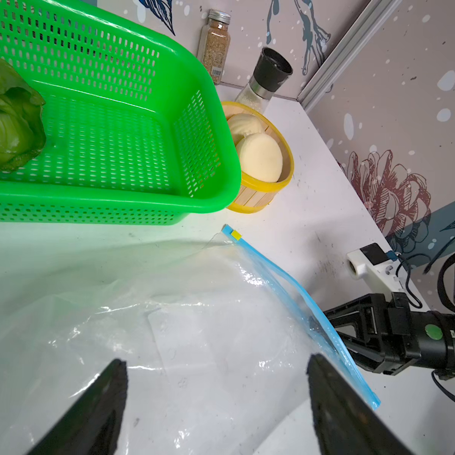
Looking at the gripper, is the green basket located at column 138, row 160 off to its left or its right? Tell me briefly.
I'm going with left.
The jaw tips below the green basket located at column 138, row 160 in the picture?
Yes.
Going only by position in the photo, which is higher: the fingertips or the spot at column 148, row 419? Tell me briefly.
In the photo, the fingertips appear higher than the spot at column 148, row 419.
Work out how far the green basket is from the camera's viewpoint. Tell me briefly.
Depth: 356 mm.
